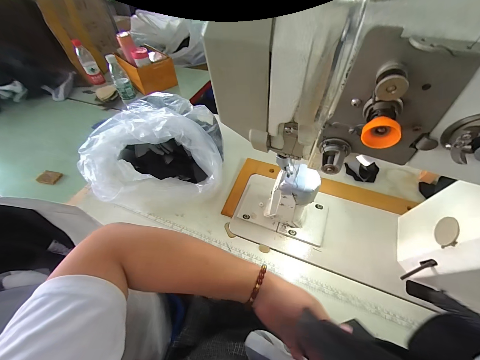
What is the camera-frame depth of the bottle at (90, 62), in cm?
98.2
